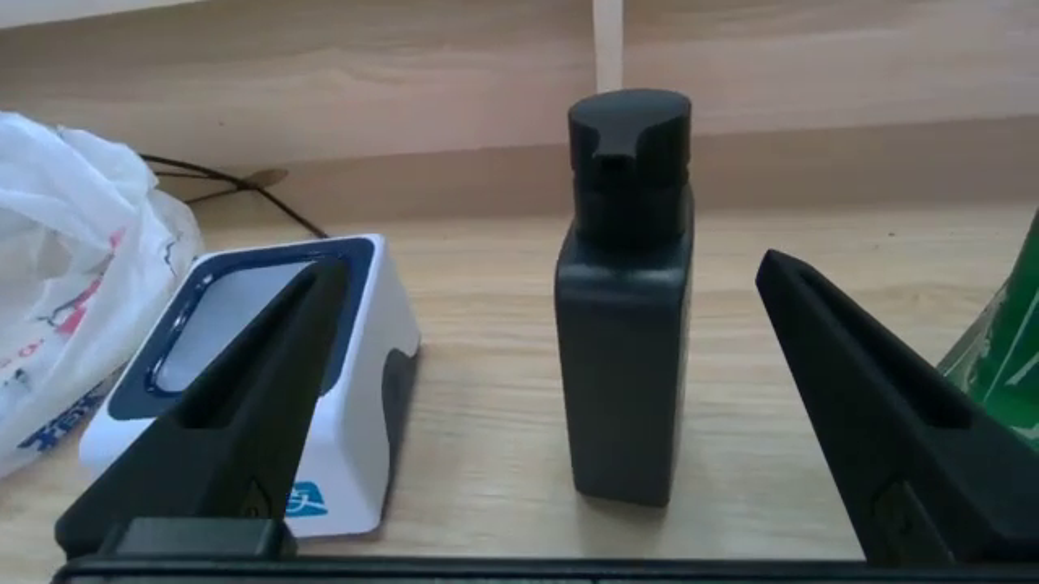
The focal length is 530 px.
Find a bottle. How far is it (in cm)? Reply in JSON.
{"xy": [624, 357], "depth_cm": 14.5}
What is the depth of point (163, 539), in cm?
5.8
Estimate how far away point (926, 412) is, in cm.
8.0
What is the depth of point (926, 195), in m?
0.326
